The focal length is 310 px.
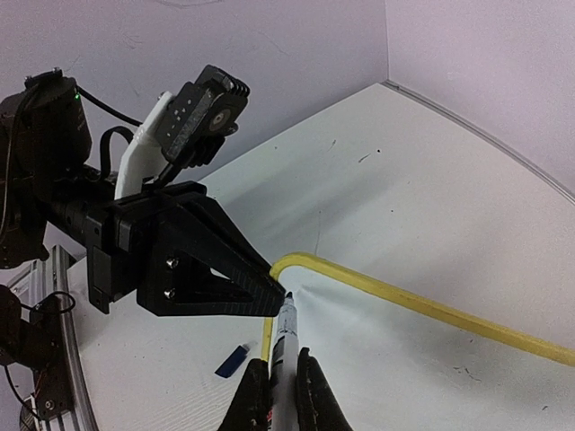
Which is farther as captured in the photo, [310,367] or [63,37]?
[63,37]

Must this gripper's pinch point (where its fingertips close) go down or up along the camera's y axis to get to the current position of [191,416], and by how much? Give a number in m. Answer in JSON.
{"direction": "down", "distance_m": 0.165}

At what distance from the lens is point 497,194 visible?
0.362 m

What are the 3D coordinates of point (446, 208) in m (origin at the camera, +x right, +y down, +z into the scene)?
(0.219, -0.010, 0.370)

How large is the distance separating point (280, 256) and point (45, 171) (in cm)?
28.2

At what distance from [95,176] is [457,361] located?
0.358 m

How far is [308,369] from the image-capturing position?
0.273 ft

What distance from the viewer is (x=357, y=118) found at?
523mm

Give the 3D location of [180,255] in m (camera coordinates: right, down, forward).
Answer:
(-0.055, 0.021, 0.162)

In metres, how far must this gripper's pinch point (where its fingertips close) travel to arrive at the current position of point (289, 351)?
0.009

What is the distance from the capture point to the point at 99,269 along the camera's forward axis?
14.5 centimetres

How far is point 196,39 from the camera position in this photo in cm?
38.4

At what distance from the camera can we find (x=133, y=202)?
0.158 m

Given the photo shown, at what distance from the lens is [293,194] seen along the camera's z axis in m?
0.442

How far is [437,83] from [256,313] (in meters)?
0.552

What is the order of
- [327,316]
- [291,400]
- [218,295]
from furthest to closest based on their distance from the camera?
1. [218,295]
2. [327,316]
3. [291,400]

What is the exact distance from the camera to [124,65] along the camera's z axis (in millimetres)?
355

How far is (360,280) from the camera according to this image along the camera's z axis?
132 mm

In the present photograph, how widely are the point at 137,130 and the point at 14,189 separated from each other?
0.107m

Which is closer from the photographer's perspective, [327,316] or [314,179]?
[327,316]

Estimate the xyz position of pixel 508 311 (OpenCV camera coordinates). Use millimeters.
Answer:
(251, 105, 268)

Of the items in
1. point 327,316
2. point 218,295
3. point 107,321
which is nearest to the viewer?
point 327,316

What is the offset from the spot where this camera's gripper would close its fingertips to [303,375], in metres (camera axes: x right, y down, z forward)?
(0.004, -0.005, -0.012)

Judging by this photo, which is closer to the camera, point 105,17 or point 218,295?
point 218,295

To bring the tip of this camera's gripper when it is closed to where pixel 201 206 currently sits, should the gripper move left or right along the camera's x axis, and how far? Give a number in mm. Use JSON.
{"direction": "left", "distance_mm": 50}

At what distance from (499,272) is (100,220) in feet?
1.269

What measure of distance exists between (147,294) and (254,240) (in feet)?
0.800
